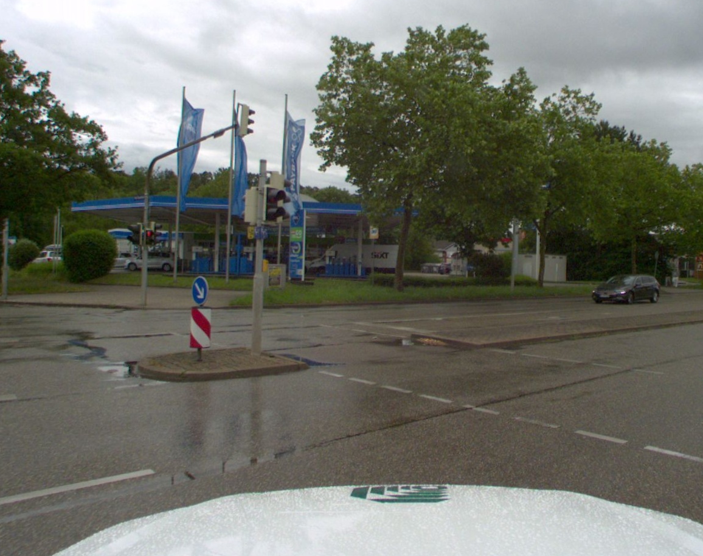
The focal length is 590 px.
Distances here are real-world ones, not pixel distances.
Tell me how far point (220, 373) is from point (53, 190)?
25.8m

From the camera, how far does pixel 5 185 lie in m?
26.5

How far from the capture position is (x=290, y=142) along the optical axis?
1250 inches

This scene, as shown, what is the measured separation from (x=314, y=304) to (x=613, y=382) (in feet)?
54.9

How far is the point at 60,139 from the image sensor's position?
88.5 ft

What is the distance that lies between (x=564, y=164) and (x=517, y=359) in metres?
25.0

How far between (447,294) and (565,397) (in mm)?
21993

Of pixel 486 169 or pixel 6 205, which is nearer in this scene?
pixel 486 169

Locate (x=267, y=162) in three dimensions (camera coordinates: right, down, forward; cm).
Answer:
(-135, -190, 989)

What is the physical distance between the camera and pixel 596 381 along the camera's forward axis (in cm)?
789

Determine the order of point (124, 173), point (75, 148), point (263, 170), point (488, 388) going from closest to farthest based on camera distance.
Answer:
1. point (488, 388)
2. point (263, 170)
3. point (75, 148)
4. point (124, 173)

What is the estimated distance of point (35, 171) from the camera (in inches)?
1043

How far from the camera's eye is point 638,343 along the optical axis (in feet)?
40.0

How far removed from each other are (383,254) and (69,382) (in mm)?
39055

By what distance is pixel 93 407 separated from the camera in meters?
6.35

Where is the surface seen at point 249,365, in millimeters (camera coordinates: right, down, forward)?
(-1475, 1276, 8914)

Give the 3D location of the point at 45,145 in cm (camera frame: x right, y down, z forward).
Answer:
(-1329, -573, 2678)

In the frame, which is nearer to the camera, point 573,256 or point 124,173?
point 124,173

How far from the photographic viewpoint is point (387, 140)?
26.2 m

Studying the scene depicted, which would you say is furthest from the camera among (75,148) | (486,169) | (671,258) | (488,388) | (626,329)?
(671,258)

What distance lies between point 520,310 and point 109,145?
19.7 metres

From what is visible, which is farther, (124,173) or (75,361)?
(124,173)

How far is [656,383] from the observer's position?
25.5 feet
